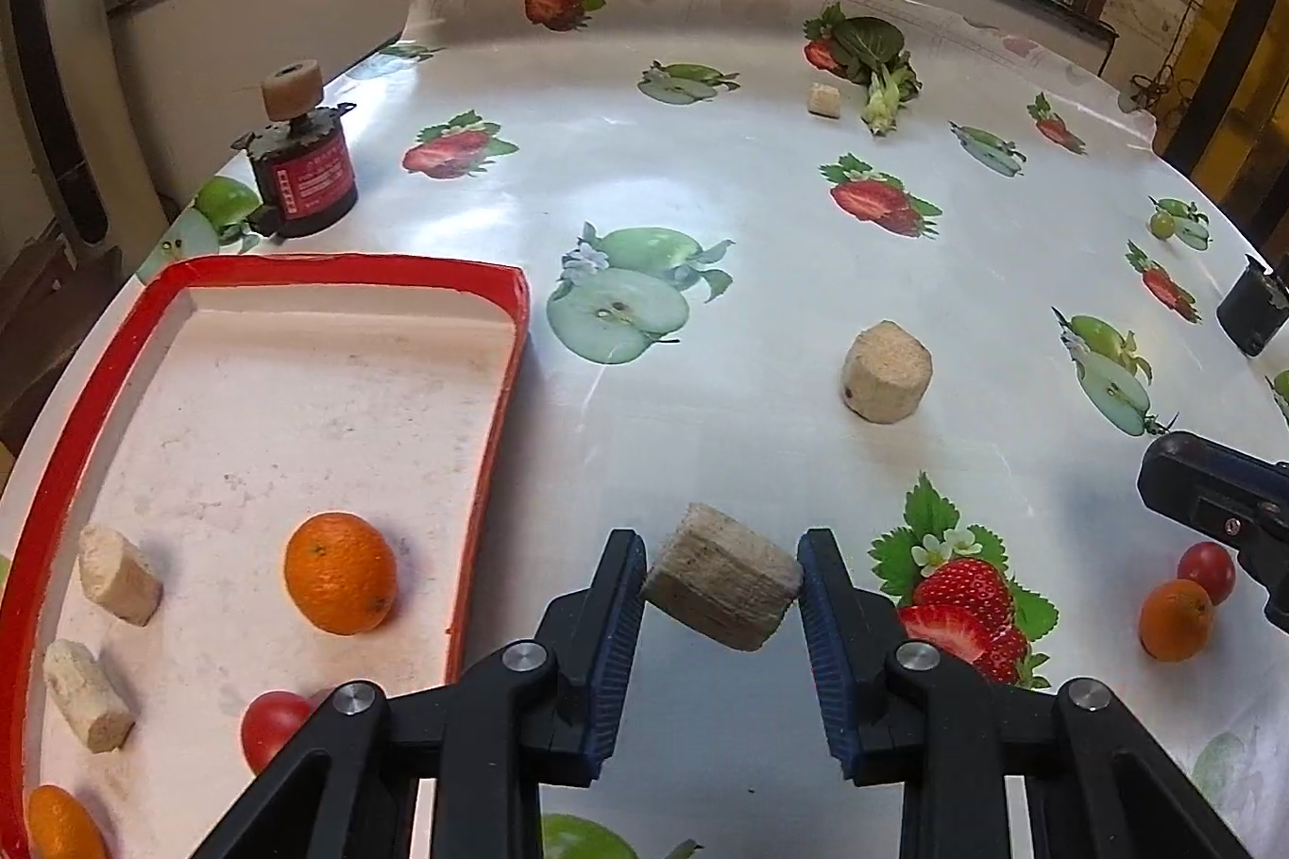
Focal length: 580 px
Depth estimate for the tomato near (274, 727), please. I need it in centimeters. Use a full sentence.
From where the picture was taken, the tomato near (274, 727) is about 10.0 cm away.
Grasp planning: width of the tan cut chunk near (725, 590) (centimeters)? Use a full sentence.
To grasp the tan cut chunk near (725, 590), the gripper must open about 2.7 cm.
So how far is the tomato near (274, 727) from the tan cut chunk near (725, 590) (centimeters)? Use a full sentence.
A string stretched from the tomato near (274, 727) to the tan cut chunk near (725, 590) would measure 12.7 cm.
